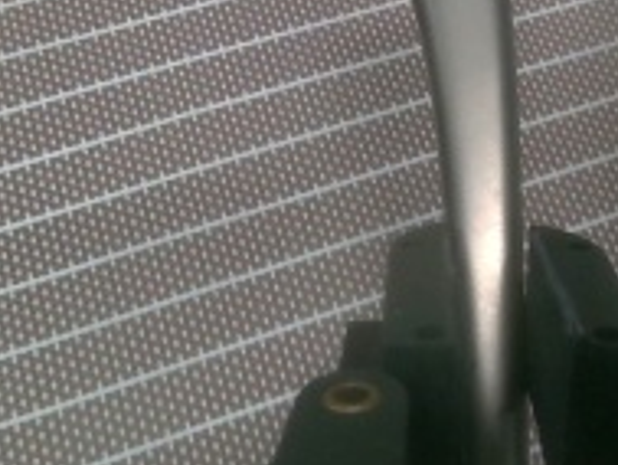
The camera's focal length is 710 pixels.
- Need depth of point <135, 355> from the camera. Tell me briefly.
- Looks like 143 millimeters.
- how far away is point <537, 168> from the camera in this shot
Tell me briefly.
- Maybe 146 millimeters.
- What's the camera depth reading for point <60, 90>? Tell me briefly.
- 161 millimeters or so.
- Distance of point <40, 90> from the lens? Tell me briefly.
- About 161 millimeters from the camera.
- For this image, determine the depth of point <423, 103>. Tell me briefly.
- Roughly 153 millimeters from the viewpoint.
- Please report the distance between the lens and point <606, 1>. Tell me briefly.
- That's 157 millimeters.
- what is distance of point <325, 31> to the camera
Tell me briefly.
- Depth: 159 millimeters.
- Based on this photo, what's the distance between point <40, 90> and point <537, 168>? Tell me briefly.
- approx 107 millimeters
